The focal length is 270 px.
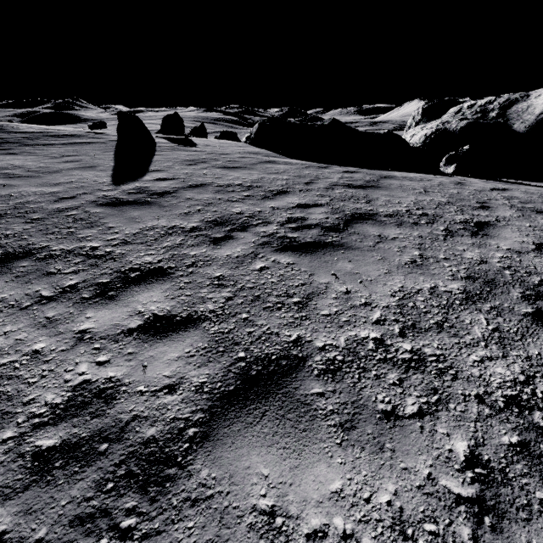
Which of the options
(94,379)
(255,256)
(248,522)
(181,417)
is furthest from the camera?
(255,256)

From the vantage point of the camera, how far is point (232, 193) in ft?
21.3

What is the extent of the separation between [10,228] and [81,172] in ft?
12.8

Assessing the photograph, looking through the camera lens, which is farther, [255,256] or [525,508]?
[255,256]

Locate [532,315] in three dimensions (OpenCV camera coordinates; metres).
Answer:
(2.80, 0.47, 2.92)

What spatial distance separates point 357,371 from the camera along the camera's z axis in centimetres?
229

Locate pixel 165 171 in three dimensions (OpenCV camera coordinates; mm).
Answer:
(-3131, -2955, 8047)

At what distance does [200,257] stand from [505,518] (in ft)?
12.0

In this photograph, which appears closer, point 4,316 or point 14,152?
point 4,316

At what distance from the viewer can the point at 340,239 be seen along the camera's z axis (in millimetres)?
4457

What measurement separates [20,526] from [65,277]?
8.73ft

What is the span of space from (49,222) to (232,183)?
400 centimetres

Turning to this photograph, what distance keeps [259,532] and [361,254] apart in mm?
3386

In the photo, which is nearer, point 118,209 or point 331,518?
point 331,518

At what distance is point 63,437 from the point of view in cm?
181

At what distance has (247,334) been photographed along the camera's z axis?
8.61ft

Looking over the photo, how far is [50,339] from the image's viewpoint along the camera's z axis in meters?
2.54

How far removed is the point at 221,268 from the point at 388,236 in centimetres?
287

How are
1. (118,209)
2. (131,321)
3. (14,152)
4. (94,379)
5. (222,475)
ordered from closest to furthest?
(222,475) → (94,379) → (131,321) → (118,209) → (14,152)

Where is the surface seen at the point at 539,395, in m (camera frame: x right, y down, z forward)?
(2.08, 0.96, 2.11)

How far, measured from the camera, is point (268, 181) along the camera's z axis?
7547 mm

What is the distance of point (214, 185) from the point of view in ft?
22.9

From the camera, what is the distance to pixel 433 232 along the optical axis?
4.74 metres
